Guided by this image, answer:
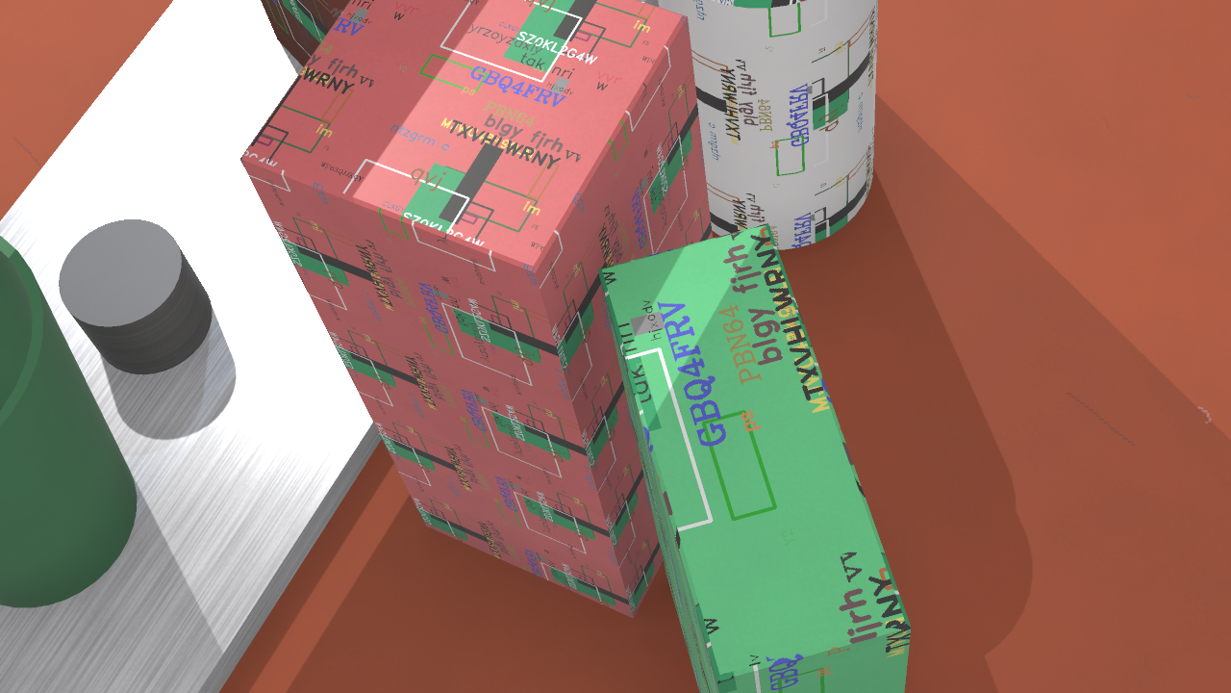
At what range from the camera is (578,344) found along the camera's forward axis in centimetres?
39.6

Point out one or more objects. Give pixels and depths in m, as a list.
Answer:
- box (493, 254): 0.360 m

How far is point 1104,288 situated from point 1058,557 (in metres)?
0.094

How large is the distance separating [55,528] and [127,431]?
2.72 inches

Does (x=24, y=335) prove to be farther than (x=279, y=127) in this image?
Yes

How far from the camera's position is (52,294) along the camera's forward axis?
594 mm

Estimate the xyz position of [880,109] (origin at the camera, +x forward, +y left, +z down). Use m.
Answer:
(0.608, -0.090, -0.081)

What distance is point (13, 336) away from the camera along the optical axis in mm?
518

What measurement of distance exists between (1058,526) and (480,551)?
17.3 centimetres

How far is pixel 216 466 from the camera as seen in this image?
55.6 centimetres

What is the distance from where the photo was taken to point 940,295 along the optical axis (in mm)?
571

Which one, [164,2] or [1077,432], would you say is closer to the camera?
[1077,432]

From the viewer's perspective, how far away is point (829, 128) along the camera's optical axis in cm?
52.8

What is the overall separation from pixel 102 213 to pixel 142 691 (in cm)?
17.3

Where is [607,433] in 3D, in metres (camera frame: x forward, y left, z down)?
(0.439, 0.002, 0.021)

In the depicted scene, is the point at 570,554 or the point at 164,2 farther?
the point at 164,2

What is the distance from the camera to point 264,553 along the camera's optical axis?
539 mm

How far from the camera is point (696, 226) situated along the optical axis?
44.5 centimetres
